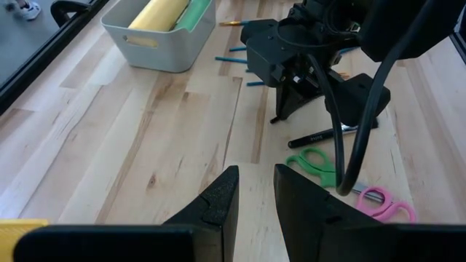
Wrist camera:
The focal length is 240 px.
(1) to point at the grey bin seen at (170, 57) how must the gripper move in left right and up down
Measure in cm.
Solution: 11.3 to the left, 4.1 up
